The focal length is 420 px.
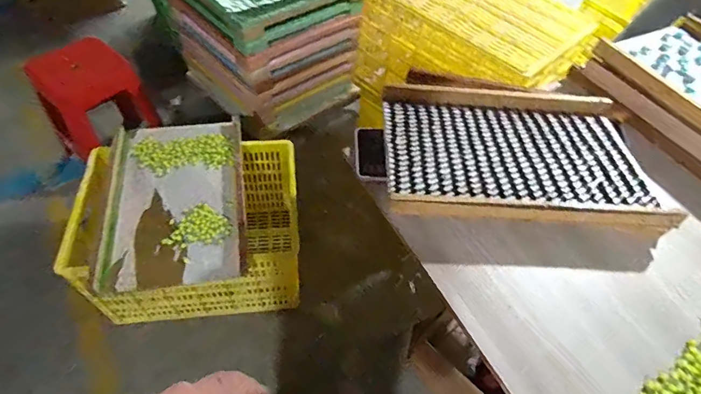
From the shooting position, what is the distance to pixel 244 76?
1.520 m

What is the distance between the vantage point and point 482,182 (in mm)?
881

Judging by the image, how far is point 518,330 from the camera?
2.472 feet

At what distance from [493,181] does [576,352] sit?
355mm

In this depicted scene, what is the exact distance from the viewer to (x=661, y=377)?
2.313ft

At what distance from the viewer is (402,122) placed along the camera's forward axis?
0.986 metres

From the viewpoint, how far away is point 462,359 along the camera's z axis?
4.325 ft

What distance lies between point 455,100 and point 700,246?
2.007 ft

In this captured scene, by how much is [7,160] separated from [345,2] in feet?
4.709

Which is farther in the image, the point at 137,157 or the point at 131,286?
the point at 137,157

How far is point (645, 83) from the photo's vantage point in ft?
3.556

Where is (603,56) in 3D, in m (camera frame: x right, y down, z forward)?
(0.673, -0.373, 1.114)

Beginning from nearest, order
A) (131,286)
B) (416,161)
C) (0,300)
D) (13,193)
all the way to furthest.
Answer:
(416,161) < (131,286) < (0,300) < (13,193)

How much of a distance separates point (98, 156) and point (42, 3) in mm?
1367

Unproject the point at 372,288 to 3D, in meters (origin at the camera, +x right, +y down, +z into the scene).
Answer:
(0.080, 0.338, 1.541)

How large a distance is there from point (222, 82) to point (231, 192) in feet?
2.248

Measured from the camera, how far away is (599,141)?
1.003m

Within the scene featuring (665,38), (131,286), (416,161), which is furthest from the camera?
(665,38)

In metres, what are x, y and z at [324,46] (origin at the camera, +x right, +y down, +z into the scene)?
(-0.102, -0.587, 1.628)

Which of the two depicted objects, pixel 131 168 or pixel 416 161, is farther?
pixel 131 168

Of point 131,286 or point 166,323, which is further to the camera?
point 166,323

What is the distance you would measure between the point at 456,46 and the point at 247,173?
80.2 centimetres

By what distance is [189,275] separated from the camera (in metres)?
1.121
